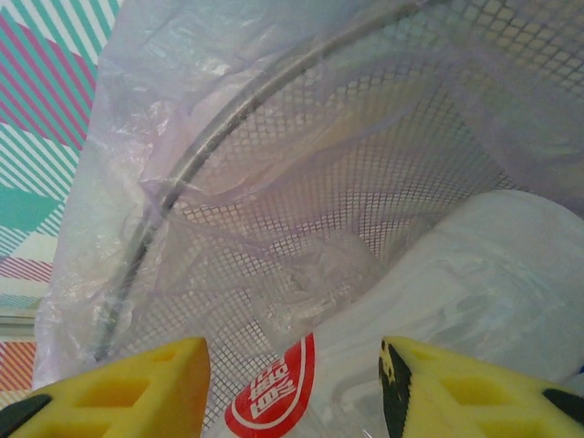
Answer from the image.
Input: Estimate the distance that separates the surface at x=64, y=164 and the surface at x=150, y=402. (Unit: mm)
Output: 283
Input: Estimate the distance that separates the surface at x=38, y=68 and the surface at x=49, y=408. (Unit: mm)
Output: 213
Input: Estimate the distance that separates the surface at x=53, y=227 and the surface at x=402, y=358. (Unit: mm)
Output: 408
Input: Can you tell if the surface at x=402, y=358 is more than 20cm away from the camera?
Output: no
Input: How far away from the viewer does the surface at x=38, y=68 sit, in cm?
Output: 20.3
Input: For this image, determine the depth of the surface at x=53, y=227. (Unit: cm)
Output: 37.8
